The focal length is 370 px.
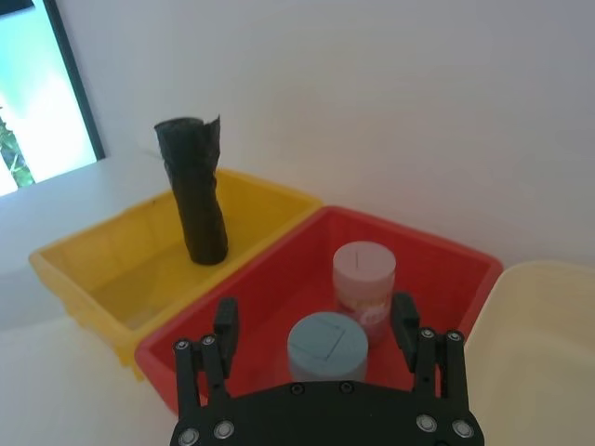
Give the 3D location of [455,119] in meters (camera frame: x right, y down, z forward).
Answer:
(0.149, -0.100, 0.348)

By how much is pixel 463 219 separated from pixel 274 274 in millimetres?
211

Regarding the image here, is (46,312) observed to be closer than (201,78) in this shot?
Yes

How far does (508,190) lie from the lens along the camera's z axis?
349 mm

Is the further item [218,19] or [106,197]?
[106,197]

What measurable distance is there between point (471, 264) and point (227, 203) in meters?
0.313

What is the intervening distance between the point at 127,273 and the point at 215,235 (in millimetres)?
113

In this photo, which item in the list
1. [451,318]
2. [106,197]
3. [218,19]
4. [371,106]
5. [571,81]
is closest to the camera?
[571,81]

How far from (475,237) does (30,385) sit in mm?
443

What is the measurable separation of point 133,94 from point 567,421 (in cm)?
73.9

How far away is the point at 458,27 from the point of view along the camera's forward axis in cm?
31.0

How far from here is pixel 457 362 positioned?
13.5 cm

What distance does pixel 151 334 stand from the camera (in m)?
0.254

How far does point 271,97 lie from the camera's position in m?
0.475

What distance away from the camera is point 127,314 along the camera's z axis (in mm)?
367

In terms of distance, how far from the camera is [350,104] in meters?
0.410

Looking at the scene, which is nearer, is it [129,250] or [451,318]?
[451,318]

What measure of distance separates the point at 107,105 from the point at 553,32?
74.7 cm

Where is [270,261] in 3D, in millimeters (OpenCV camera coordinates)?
(-26, 35, 332)

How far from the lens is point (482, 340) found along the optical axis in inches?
11.29

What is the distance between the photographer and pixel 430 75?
343 mm

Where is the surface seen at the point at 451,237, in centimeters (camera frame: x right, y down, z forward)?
(17.0, 1.6, 40.6)

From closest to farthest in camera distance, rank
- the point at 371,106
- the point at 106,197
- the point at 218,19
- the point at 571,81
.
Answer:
the point at 571,81 < the point at 371,106 < the point at 218,19 < the point at 106,197
